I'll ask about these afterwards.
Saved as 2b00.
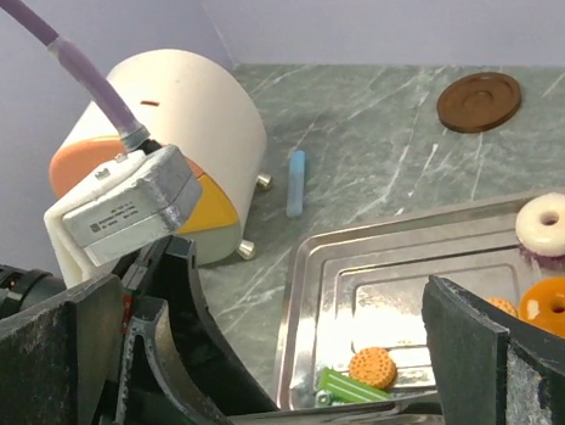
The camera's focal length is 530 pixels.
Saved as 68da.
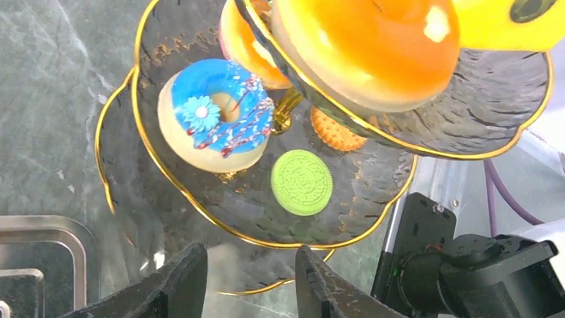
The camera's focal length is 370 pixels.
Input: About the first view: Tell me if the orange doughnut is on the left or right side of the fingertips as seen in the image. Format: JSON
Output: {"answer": "right"}
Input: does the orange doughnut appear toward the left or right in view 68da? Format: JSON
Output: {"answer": "right"}
